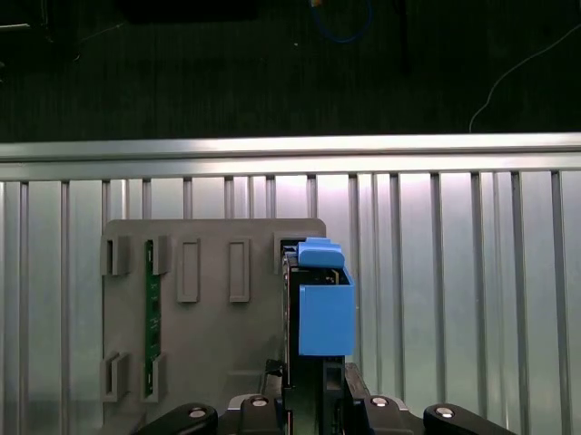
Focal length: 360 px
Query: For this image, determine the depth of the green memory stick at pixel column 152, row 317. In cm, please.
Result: roughly 31.6 cm
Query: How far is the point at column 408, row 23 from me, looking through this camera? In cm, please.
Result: roughly 119.0 cm
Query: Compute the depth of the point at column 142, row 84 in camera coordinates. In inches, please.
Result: roughly 46.2 in
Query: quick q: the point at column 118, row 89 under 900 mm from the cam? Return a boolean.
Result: false
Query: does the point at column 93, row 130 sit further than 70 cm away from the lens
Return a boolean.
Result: true
